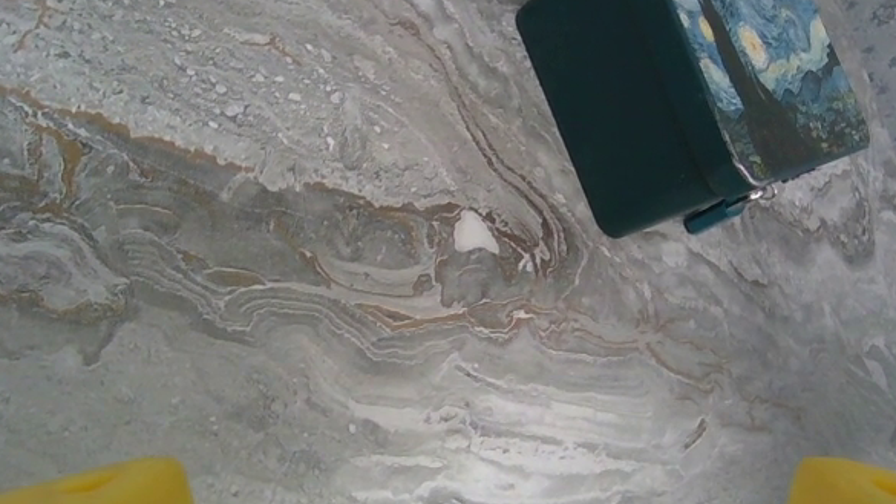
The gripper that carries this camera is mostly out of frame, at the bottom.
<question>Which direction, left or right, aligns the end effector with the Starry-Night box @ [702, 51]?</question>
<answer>right</answer>
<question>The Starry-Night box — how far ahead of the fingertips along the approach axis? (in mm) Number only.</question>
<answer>182</answer>
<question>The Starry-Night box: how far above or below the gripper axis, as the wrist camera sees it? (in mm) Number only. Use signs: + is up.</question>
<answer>+46</answer>
